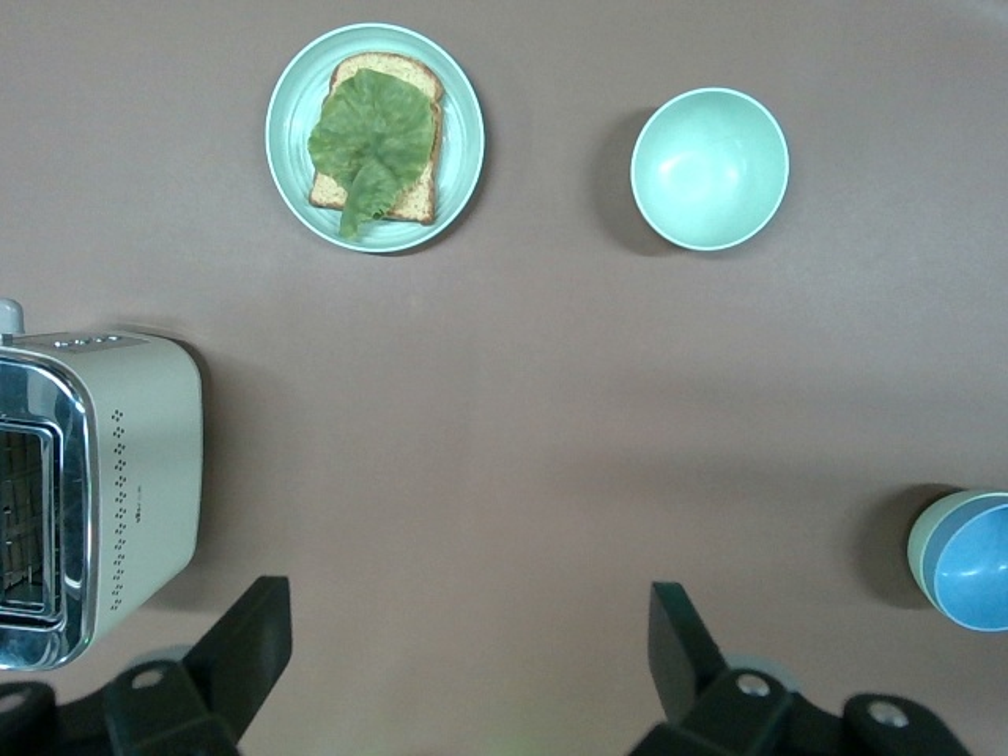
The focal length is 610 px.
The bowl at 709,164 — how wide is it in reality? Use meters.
0.135 metres.
